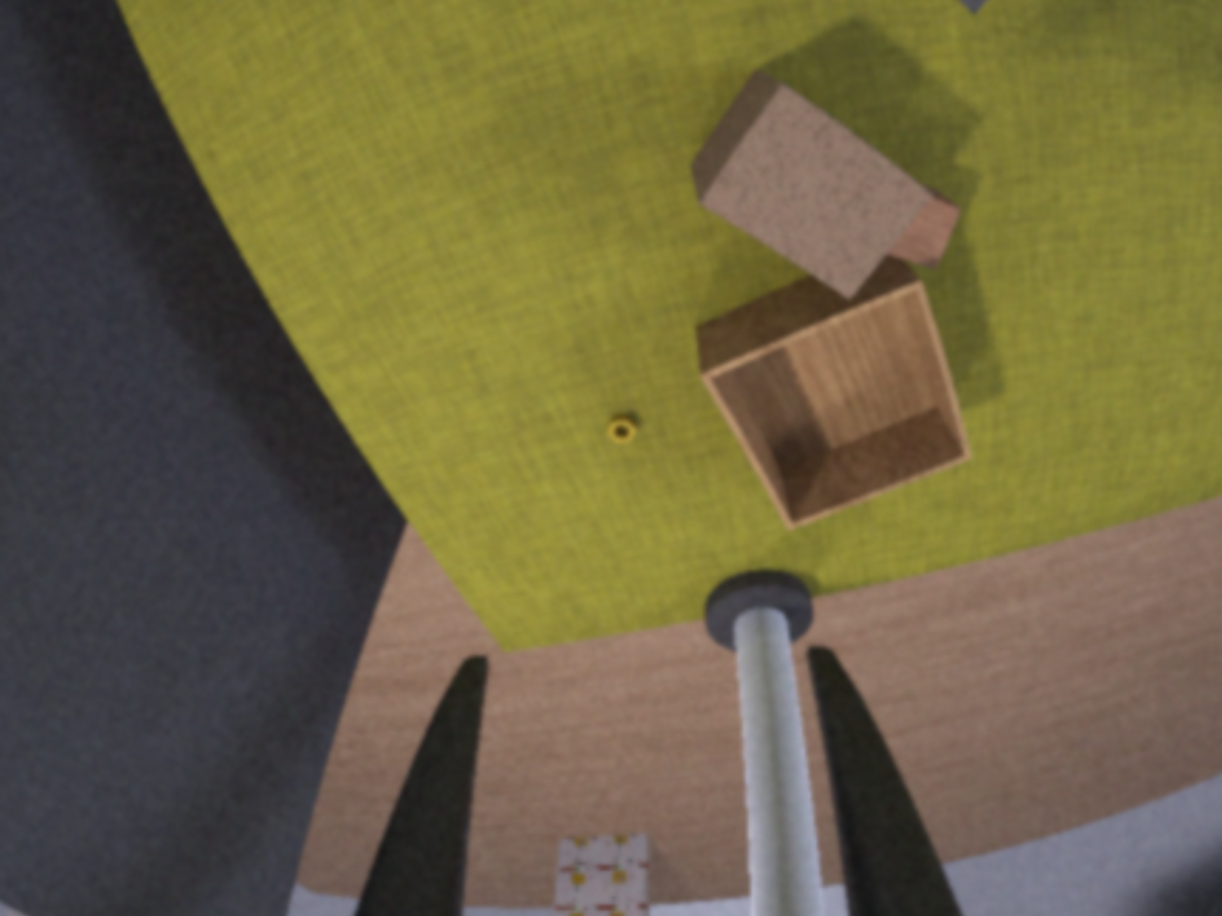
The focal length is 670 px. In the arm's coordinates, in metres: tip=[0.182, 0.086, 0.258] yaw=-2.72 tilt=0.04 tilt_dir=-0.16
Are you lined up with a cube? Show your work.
Cube: at (928, 231)
Spot straight below the gripper: (652, 234)
Offset right in the picture ≈ 0.141 m
Offset up in the picture ≈ 0.021 m
Picture right, in the arm's axes = (cos(yaw), sin(yaw)) = (cos(-2.72), sin(-2.72)) = (-0.912, -0.409)
Picture up, in the arm's axes = (-sin(yaw), cos(yaw)) = (0.409, -0.912)
Move = offset right * picture right + offset up * picture up = 0.141 * (-0.912, -0.409) + 0.021 * (0.409, -0.912) = (-0.120, -0.077) m
Target = tip + move = (0.182, 0.086) + (-0.120, -0.077) = (0.062, 0.009) m
Distance to move = sqrt((-0.120)^2 + (-0.077)^2) = 0.143 m
Lined up (within 0.02 m)? 0.143 >= 0.02, so no
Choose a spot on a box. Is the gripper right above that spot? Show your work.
Box: at (803, 185)
Spot straight below the gripper: (652, 234)
Offset right in the picture ≈ 0.064 m
Offset up in the picture ≈ 0.049 m
Picture right, in the arm's axes = (cos(yaw), sin(yaw)) = (cos(-2.72), sin(-2.72)) = (-0.912, -0.409)
Picture up, in the arm's axes = (-sin(yaw), cos(yaw)) = (0.409, -0.912)
Move = offset right * picture right + offset up * picture up = 0.064 * (-0.912, -0.409) + 0.049 * (0.409, -0.912) = (-0.038, -0.071) m
Target = tip + move = (0.182, 0.086) + (-0.038, -0.071) = (0.144, 0.015) m
Distance to move = sqrt((-0.038)^2 + (-0.071)^2) = 0.081 m
Lined up (within 0.02 m)? 0.081 >= 0.02, so no
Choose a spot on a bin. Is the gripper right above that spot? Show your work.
Bin: at (834, 389)
Spot straight below the gripper: (652, 234)
Offset right in the picture ≈ 0.113 m
Offset up in the picture ≈ -0.098 m
Picture right, in the arm's axes = (cos(yaw), sin(yaw)) = (cos(-2.72), sin(-2.72)) = (-0.912, -0.409)
Picture up, in the arm's axes = (-sin(yaw), cos(yaw)) = (0.409, -0.912)
Move = offset right * picture right + offset up * picture up = 0.113 * (-0.912, -0.409) + (-0.098) * (0.409, -0.912) = (-0.143, 0.043) m
Target = tip + move = (0.182, 0.086) + (-0.143, 0.043) = (0.039, 0.129) m
Distance to move = sqrt((-0.143)^2 + 0.043^2) = 0.149 m
Lined up (within 0.02 m)? 0.149 >= 0.02, so no
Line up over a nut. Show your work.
Nut: at (622, 421)
Spot straight below the gripper: (652, 234)
Offset right in the picture ≈ -0.020 m
Offset up in the picture ≈ -0.118 m
Picture right, in the arm's axes = (cos(yaw), sin(yaw)) = (cos(-2.72), sin(-2.72)) = (-0.912, -0.409)
Picture up, in the arm's axes = (-sin(yaw), cos(yaw)) = (0.409, -0.912)
Move = offset right * picture right + offset up * picture up = -0.020 * (-0.912, -0.409) + (-0.118) * (0.409, -0.912) = (-0.030, 0.116) m
Target = tip + move = (0.182, 0.086) + (-0.030, 0.116) = (0.152, 0.202) m
Distance to move = sqrt((-0.030)^2 + 0.116^2) = 0.120 m
Lined up before moving (within 0.02 m)? 0.120 >= 0.02, so no
